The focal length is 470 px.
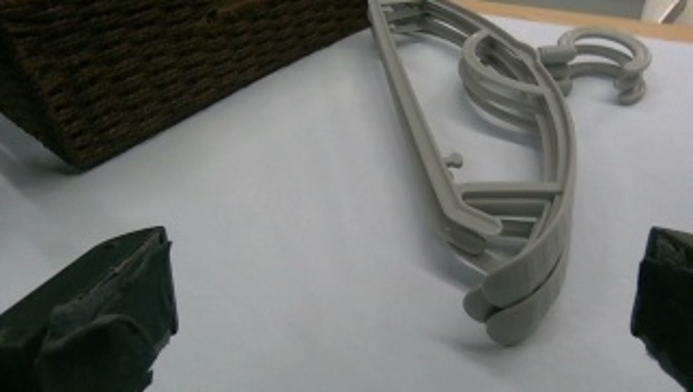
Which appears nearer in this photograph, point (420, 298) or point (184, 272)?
point (420, 298)

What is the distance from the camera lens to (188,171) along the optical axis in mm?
342

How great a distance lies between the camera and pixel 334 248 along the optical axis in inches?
10.26

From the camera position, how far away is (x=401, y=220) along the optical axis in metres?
0.271

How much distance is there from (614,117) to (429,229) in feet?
0.560

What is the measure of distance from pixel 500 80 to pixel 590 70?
0.348 ft

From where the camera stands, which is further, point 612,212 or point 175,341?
point 612,212

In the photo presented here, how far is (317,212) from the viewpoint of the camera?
0.287 m

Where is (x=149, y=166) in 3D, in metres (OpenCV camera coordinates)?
(-0.146, -0.021, 0.354)

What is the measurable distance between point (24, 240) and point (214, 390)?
0.189m

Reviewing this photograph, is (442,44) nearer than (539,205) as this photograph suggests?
No

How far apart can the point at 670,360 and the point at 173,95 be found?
38.4 cm

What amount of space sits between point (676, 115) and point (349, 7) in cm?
31.7

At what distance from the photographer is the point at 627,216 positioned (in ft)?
0.814

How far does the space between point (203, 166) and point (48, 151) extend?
14.8 cm

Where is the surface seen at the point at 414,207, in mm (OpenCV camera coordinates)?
(41, 7, 279)

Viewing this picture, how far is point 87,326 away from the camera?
65mm

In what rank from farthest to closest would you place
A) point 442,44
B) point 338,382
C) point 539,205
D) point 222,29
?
point 442,44 → point 222,29 → point 539,205 → point 338,382

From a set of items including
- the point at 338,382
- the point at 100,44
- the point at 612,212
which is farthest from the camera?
the point at 100,44

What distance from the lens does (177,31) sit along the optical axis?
0.373 meters

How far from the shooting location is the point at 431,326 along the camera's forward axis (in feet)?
0.694

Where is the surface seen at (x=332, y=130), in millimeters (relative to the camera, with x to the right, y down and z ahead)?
(-10, -50, 361)

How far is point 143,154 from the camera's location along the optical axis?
0.369m
